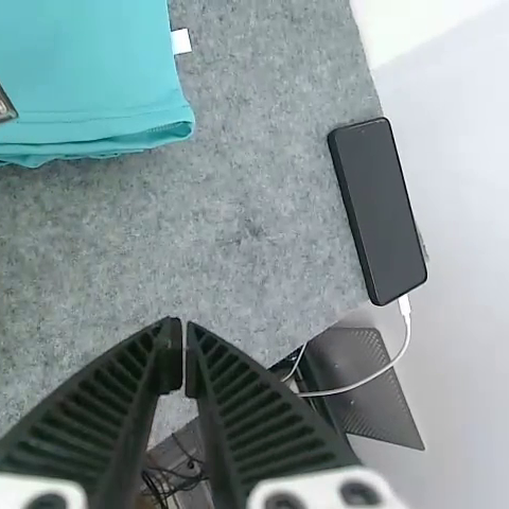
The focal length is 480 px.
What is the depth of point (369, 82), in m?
0.461
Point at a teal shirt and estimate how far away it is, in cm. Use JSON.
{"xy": [59, 74], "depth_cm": 26.3}
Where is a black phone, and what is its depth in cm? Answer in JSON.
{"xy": [379, 210], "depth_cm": 44.3}
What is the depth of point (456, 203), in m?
0.763
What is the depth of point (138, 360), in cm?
11.9
